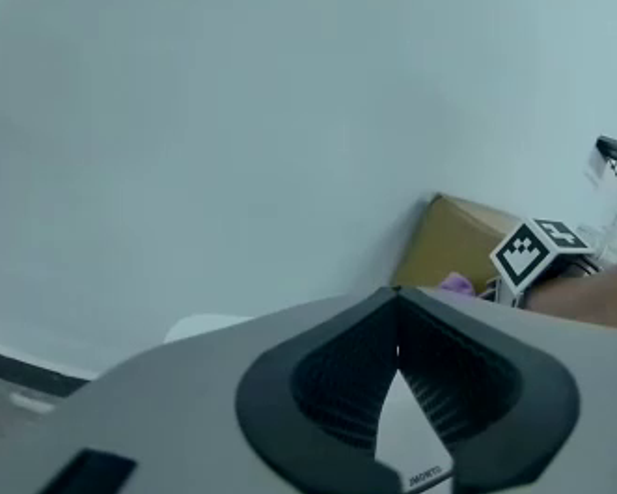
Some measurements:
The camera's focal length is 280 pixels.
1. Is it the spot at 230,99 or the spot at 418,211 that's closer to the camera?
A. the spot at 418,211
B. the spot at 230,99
B.
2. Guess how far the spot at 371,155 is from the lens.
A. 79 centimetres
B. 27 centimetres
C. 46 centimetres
C.
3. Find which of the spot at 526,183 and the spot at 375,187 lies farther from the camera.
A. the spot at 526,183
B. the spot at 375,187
A.
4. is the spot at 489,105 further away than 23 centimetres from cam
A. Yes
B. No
A.
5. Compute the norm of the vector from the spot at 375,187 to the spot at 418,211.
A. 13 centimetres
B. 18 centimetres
A.
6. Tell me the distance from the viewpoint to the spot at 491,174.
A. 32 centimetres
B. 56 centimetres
B.
